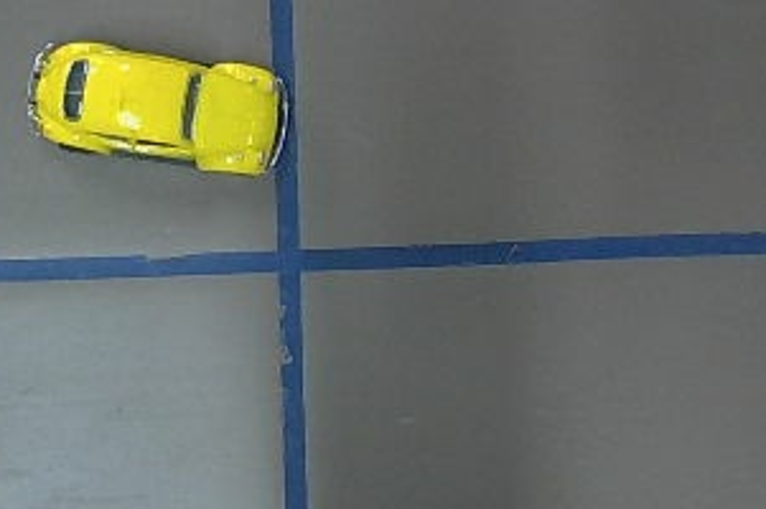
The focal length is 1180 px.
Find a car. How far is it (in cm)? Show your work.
Position in the image: (100, 97)
Endpoints: (29, 90), (283, 125)
Span in the image = √((283 - 29)² + (125 - 90)²) = 256 px
Actual span ≈ 11.1 cm
Depth = focal length × actual span / span in the image = 1180 × 11.1 / 256 = 51.2 cm
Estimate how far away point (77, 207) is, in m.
0.533
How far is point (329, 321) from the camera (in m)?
0.532
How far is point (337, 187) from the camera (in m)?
0.531
